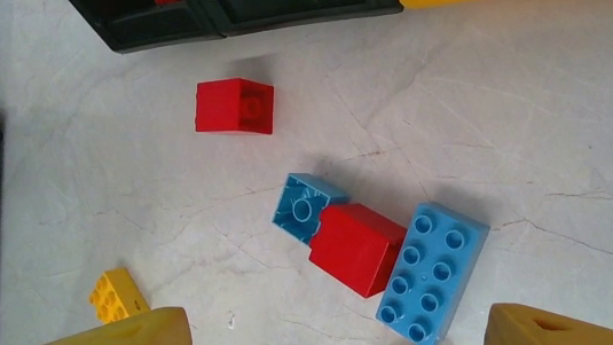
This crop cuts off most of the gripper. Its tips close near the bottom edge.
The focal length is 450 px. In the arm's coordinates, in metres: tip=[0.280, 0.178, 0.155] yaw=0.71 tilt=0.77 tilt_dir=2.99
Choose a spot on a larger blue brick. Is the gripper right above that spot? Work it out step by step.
Larger blue brick: pixel (442, 244)
Where the gripper would land: (498, 258)
Error right in the picture ≈ -0.020 m
Error up in the picture ≈ 0.008 m
Picture right, in the arm's axes = (cos(yaw), sin(yaw)) = (cos(0.71), sin(0.71)) = (0.758, 0.652)
Picture up, in the arm's axes = (-sin(yaw), cos(yaw)) = (-0.652, 0.758)
Move = error right · picture right + error up · picture up = -0.020 · (0.758, 0.652) + 0.008 · (-0.652, 0.758) = (-0.020, -0.007) m
Goal = tip + move = (0.280, 0.178) + (-0.020, -0.007) = (0.260, 0.171) m
Distance to move = √((-0.020)² + (-0.007)²) = 0.021 m
Lined up (within 0.02 m)? 0.021 ≥ 0.02, so no
